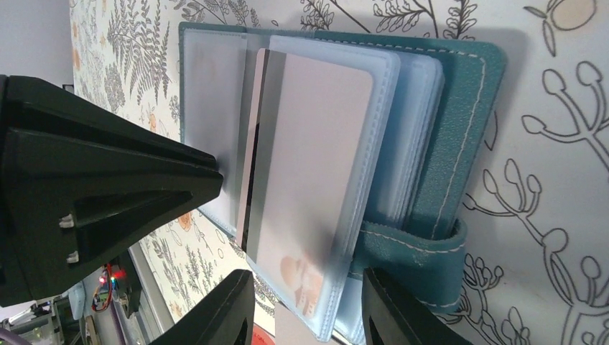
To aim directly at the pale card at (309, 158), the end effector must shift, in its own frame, up.
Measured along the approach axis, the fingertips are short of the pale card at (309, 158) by 0.019 m.
